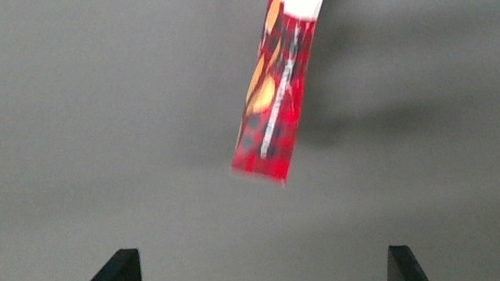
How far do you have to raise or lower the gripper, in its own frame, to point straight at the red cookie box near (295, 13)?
3.9 inches up

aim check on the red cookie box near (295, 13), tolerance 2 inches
no

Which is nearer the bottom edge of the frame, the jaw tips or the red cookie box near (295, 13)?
the jaw tips

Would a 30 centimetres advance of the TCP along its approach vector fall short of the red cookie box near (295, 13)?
no

